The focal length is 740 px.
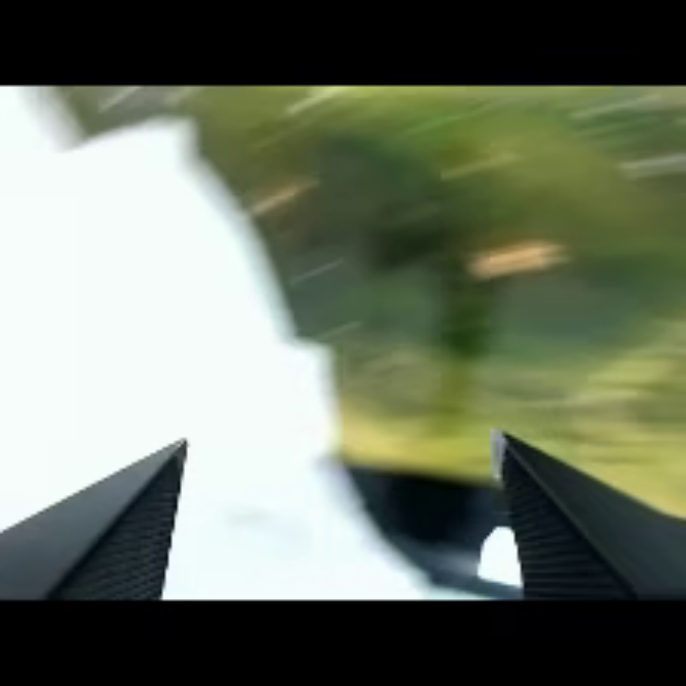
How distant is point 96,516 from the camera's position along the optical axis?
9.3 centimetres
